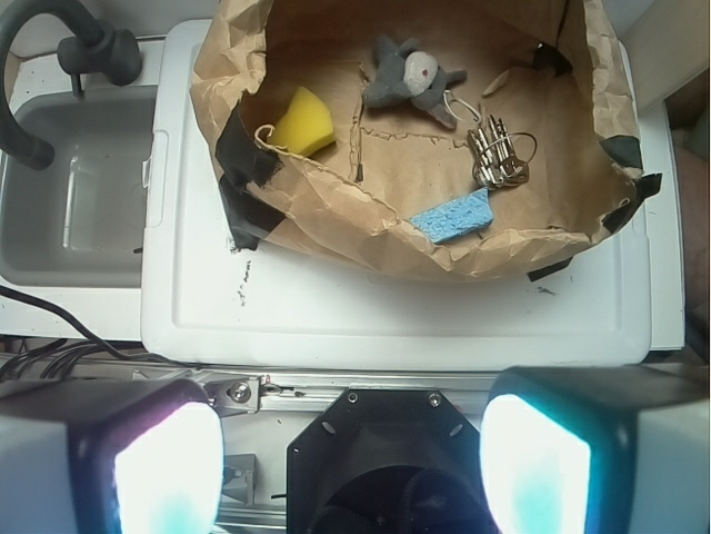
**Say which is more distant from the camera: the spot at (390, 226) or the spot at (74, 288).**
the spot at (74, 288)

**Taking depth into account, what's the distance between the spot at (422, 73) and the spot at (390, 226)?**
15cm

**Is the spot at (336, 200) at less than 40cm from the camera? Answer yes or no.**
yes

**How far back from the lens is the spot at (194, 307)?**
28cm

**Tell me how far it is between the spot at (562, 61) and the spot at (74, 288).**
43cm

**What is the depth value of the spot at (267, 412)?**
27cm

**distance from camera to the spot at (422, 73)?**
26cm

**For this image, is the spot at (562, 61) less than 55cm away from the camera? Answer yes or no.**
yes

